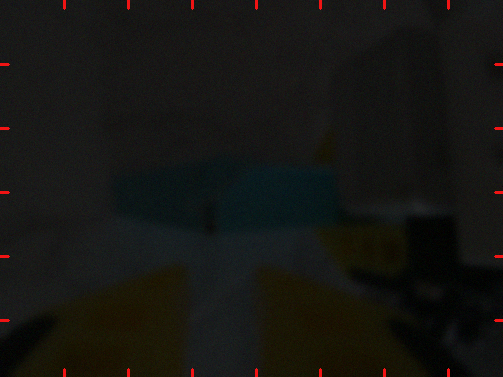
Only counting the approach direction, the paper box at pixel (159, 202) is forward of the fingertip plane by 7.5 cm.
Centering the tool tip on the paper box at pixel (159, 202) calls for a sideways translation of 3.2 cm to the left.
